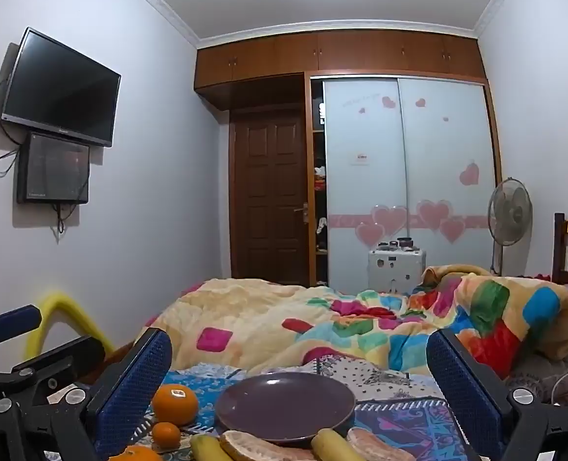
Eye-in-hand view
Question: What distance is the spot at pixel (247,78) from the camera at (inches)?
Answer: 92.5 inches

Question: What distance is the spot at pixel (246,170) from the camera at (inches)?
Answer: 119.2 inches

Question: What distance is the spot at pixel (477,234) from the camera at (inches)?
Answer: 77.8 inches

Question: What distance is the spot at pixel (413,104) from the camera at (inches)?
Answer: 82.2 inches

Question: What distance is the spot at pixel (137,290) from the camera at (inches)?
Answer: 68.1 inches

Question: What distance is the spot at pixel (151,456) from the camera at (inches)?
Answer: 8.5 inches

